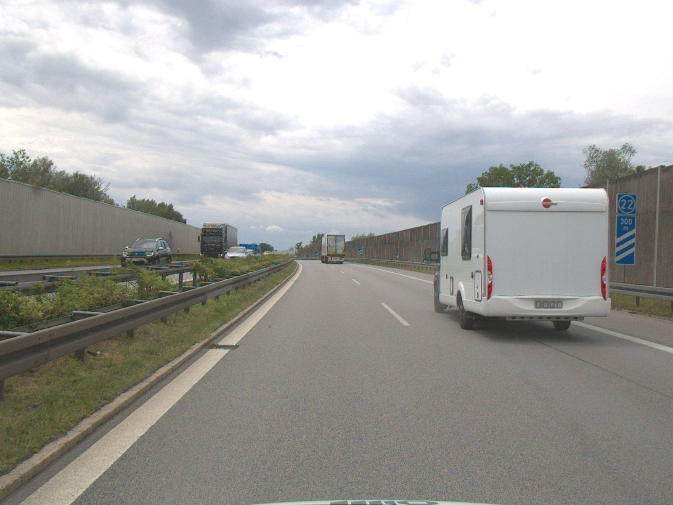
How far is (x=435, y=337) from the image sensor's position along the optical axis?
40.0 feet

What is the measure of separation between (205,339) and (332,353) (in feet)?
7.38

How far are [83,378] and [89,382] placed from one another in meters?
0.30

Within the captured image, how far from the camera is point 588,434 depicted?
569cm

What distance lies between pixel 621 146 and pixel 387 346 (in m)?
60.6

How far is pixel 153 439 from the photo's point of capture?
5.51 meters

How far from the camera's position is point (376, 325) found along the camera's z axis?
14.1 m

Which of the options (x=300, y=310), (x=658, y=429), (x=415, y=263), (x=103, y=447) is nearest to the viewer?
(x=103, y=447)

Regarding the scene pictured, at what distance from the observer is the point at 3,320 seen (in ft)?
22.7

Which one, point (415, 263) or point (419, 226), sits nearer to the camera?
point (415, 263)

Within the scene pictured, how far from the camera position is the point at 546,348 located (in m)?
10.8

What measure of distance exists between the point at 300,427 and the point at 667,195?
1904cm

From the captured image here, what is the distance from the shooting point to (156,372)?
26.5 feet

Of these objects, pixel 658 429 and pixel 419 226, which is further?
pixel 419 226

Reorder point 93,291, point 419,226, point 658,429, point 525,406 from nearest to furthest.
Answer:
1. point 658,429
2. point 525,406
3. point 93,291
4. point 419,226

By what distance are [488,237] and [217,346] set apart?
4915 mm

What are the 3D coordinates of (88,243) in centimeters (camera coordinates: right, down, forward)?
(-1848, -60, 5096)

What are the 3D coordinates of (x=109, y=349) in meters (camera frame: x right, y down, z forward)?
(-2.92, 1.19, 8.81)

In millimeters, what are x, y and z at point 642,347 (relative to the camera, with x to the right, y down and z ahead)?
(5033, 1492, 11077)

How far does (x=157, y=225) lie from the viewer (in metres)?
74.0

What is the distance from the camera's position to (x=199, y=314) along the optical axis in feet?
45.1

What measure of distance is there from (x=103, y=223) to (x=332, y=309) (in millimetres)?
41175

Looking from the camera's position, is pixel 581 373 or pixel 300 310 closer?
pixel 581 373
